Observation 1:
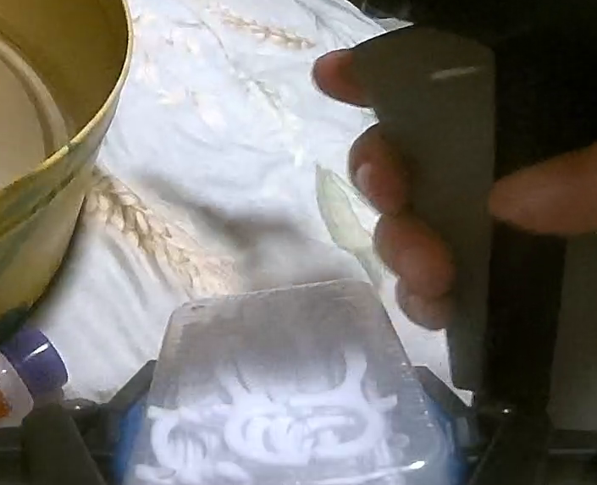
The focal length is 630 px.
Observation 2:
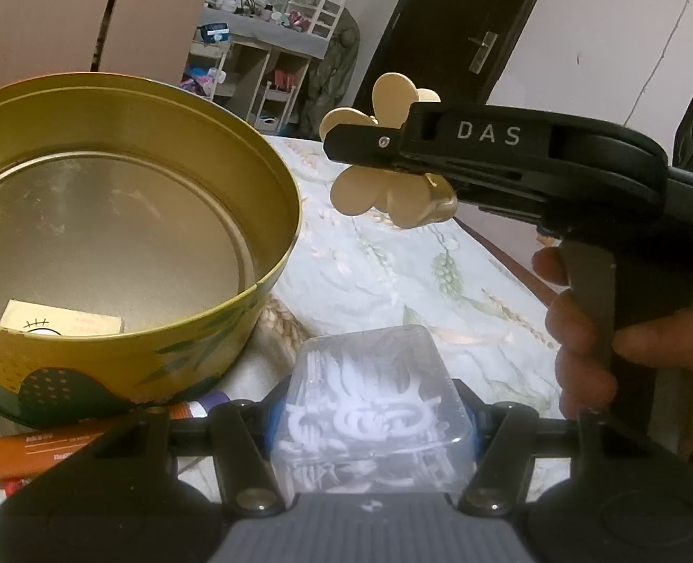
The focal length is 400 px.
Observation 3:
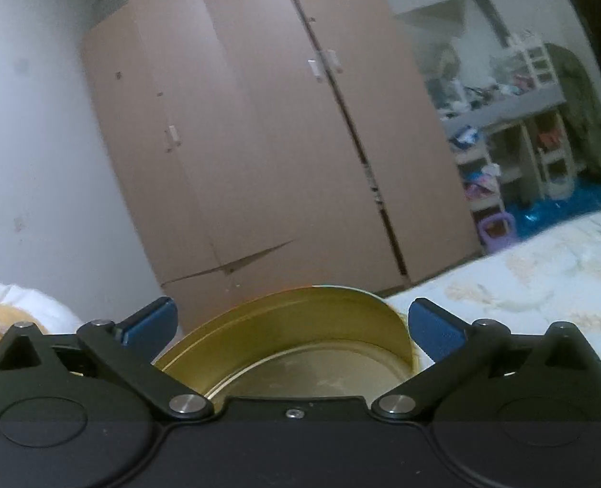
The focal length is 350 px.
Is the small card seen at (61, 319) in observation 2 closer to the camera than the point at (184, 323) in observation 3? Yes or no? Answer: yes
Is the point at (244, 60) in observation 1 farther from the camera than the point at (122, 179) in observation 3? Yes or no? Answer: no
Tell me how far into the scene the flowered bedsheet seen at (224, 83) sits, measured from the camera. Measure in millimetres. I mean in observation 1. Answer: ~360mm
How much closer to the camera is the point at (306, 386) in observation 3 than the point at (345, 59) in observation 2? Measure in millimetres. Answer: 2016mm
